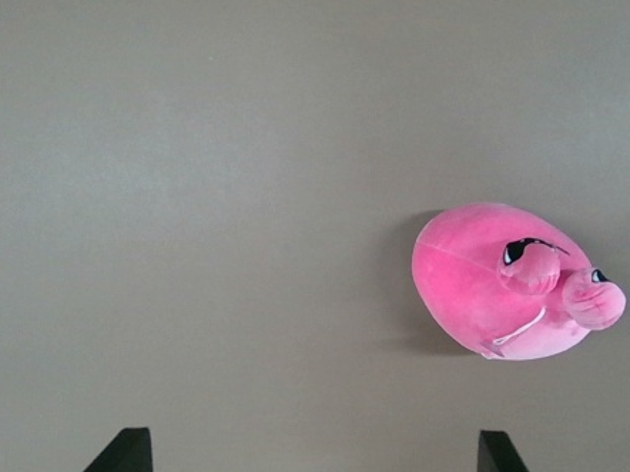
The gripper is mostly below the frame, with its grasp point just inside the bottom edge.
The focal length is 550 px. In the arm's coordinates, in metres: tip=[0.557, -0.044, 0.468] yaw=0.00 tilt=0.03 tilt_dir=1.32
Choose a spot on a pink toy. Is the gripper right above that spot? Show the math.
Pink toy: pixel (505, 280)
Going straight down, the gripper lands at: (338, 284)
Error right in the picture: about 0.145 m
Error up in the picture: about 0.020 m
Picture right, in the arm's axes = (cos(yaw), sin(yaw)) = (cos(0.00), sin(0.00)) = (1.000, 0.000)
Picture up, in the arm's axes = (-sin(yaw), cos(yaw)) = (0.000, 1.000)
Move = error right * picture right + error up * picture up = 0.145 * (1.000, 0.000) + 0.020 * (0.000, 1.000) = (0.145, 0.020) m
Goal = tip + move = (0.557, -0.044) + (0.145, 0.020) = (0.702, -0.024) m
Length of the move = sqrt(0.145^2 + 0.020^2) = 0.146 m
Lined up (within 0.02 m)? 0.146 >= 0.02, so no
